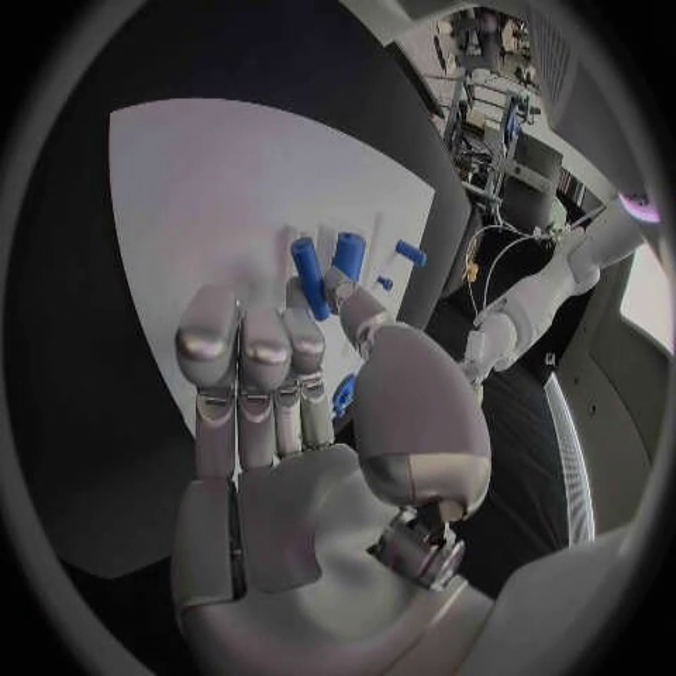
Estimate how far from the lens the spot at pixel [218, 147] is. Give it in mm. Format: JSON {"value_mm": 74}
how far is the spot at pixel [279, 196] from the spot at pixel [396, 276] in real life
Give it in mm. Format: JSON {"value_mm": 229}
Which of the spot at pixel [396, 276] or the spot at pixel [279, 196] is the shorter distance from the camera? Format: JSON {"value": "spot at pixel [279, 196]"}
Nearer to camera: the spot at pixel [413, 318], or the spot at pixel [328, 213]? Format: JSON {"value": "spot at pixel [328, 213]"}
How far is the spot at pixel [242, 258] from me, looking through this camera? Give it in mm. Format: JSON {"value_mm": 119}
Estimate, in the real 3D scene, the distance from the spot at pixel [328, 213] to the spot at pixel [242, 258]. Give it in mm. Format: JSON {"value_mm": 79}
